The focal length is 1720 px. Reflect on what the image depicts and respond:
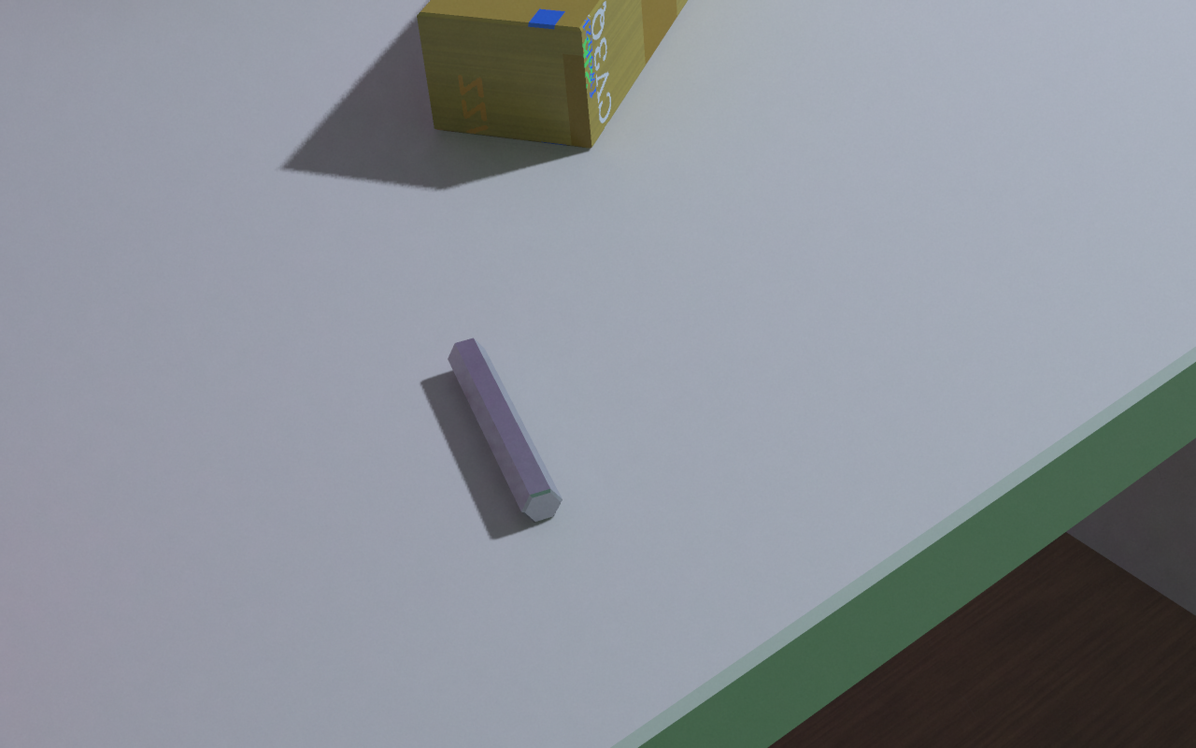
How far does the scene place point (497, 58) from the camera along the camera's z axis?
1.511 feet

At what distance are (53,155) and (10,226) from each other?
0.118ft

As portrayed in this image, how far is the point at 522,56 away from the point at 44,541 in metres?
0.181

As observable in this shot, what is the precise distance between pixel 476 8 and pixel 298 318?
10.2 centimetres

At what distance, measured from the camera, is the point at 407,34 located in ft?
1.740

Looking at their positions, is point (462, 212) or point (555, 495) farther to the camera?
point (462, 212)

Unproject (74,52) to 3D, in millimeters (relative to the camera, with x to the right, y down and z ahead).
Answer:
(-164, -100, 538)

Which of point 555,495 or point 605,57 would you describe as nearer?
point 555,495

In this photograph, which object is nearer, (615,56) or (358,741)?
(358,741)

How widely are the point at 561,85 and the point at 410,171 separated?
0.155 ft

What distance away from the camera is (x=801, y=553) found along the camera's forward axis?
34.3cm

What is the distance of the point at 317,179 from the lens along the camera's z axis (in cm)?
46.8

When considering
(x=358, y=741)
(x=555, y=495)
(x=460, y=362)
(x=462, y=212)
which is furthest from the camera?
(x=462, y=212)

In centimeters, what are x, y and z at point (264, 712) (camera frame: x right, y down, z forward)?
(-6.2, 6.3, 32.2)

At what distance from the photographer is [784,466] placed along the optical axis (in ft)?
1.194

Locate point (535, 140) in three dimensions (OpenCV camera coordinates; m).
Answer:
(-0.017, -0.064, 0.473)

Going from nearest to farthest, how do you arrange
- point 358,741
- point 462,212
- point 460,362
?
1. point 358,741
2. point 460,362
3. point 462,212

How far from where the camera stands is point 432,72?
471mm

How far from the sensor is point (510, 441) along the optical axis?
36.5 centimetres

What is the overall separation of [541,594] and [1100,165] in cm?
20.0

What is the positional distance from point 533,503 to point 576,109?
0.147 meters

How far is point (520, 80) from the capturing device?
46.3cm

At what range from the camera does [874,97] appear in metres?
0.479
